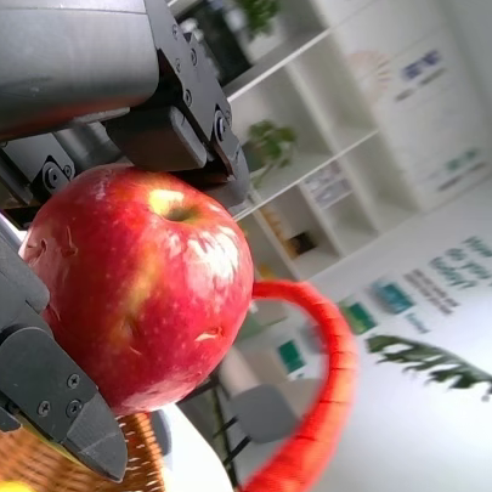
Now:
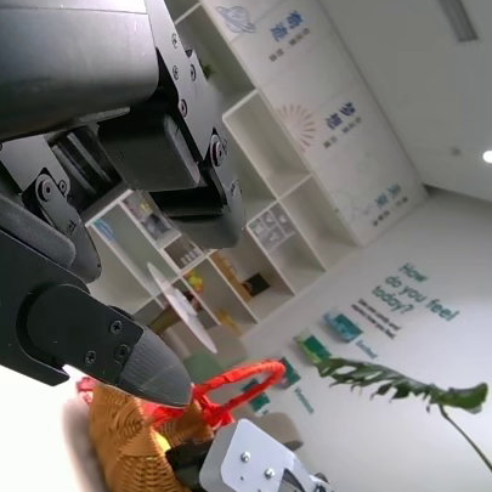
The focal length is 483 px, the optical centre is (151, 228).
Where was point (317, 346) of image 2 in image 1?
[363, 315]
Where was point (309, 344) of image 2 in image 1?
[354, 311]
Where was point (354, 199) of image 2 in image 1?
[422, 161]
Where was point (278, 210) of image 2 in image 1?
[336, 167]
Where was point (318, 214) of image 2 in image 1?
[380, 174]
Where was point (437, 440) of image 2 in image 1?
[487, 429]
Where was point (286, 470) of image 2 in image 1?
out of view
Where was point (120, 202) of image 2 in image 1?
hidden
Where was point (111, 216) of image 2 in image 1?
hidden
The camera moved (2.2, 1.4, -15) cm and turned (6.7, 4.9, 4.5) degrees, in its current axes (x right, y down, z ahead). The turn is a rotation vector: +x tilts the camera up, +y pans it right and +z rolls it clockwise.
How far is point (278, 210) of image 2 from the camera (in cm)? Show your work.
Same point in image 1: (336, 167)
Lens distortion: small
With the camera's turn undone = (336, 167) rotated by (-6.7, -4.9, -4.5) degrees = (286, 212)
Disparity in x = 286 - 278 = 8 px, too small to triangulate
Estimated depth ~ 379.2 cm
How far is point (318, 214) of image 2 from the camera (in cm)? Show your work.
Same point in image 1: (380, 174)
Lens distortion: small
With the camera's turn undone = (380, 174) rotated by (-6.7, -4.9, -4.5) degrees = (327, 216)
Disparity in x = 327 - 318 = 9 px, too small to triangulate
Estimated depth ~ 385.9 cm
